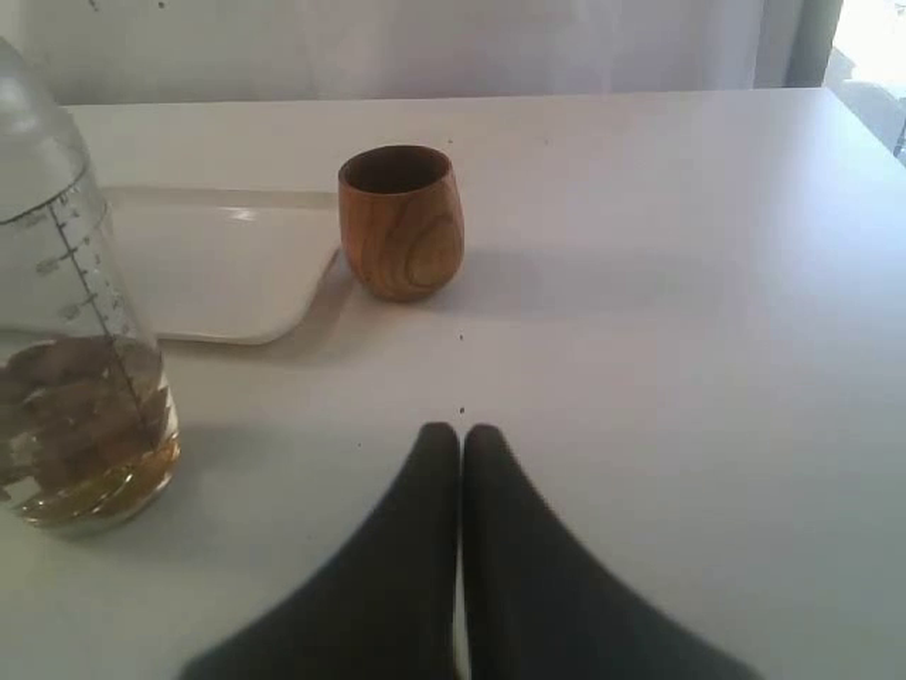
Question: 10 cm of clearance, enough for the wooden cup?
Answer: Yes

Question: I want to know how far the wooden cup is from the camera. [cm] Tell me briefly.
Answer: I'd say 38.9 cm.

